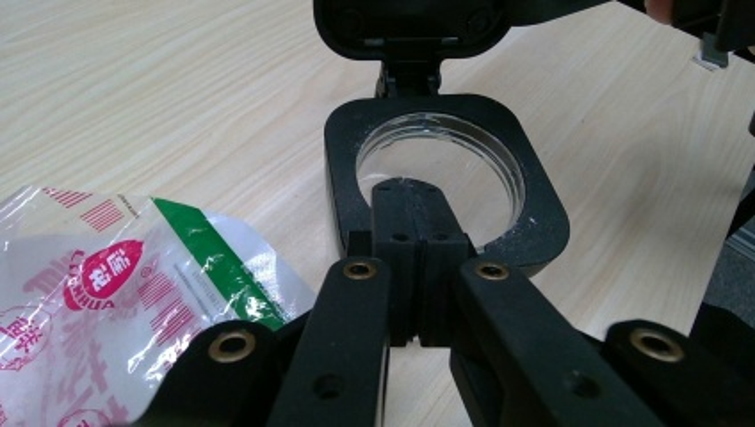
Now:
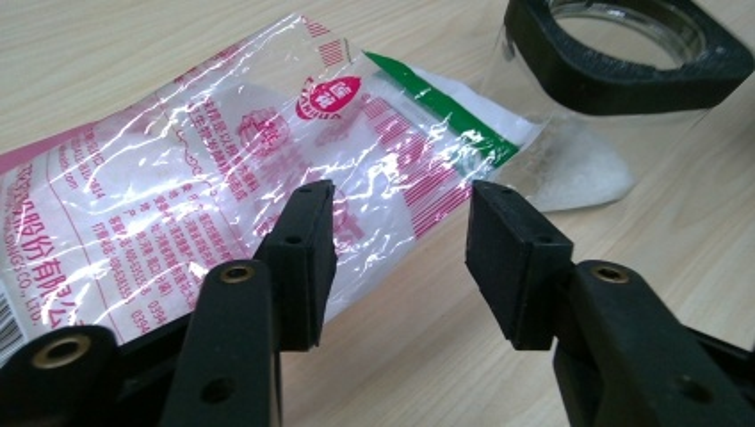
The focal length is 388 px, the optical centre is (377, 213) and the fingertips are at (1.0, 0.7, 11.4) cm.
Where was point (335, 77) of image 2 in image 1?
[113, 242]
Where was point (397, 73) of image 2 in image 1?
[186, 232]
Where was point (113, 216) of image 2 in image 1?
out of view
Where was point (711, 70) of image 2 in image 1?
[515, 252]
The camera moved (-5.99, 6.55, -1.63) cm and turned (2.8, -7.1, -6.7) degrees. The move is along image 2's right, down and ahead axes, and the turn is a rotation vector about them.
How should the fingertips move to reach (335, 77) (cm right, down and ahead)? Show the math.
Match in image 1: (113, 242)
Lens distortion: small
Corrected for the turn = (113, 242) rotated by (-2.8, 7.1, 6.7) degrees = (175, 232)
Shift in x = 175 - 335 = -160 px
Pixels from centre = 175 - 377 = -202 px
Depth = (focal length × move right - pixels from centre × move ahead) / shift = (388 × (-5.99) - (-202) × (-1.63)) / (-160) = (-2324.12 - 329.26) / (-160) = -2653.38 / (-160) = 16.6 cm
Right of the camera = (x - centre x) × depth / focal length = (335 - 377) × 16.6 / 388 = -1.8 cm
Down from the camera = (y - centre y) × depth / focal length = (77 - 213) × 16.6 / 388 = -5.8 cm
From the fingertips = (right, down, depth) - fingertips = (-1.8, -5.8, 16.6) - (1.0, 0.7, 11.4) = (-2.8, -6.5, 5.2) cm
Between the fingers? no
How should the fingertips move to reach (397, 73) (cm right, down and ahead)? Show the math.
Match in image 1: (186, 232)
Lens distortion: small
Corrected for the turn = (186, 232) rotated by (-2.8, 7.1, 6.7) degrees = (240, 231)
Shift in y = 231 - 73 = 158 px
Pixels from centre = 231 - 213 = 18 px
Depth = (focal length × move down - pixels from centre × move ahead) / shift = (388 × 6.55 - 18 × (-1.63)) / 158 = (2541.4 - (-29.34)) / 158 = 2570.74 / 158 = 16.3 cm
Right of the camera = (x - centre x) × depth / focal length = (397 - 377) × 16.3 / 388 = 0.8 cm
Down from the camera = (y - centre y) × depth / focal length = (73 - 213) × 16.3 / 388 = -5.9 cm
From the fingertips = (right, down, depth) - fingertips = (0.8, -5.9, 16.3) - (1.0, 0.7, 11.4) = (-0.2, -6.6, 4.9) cm
Between the fingers? no
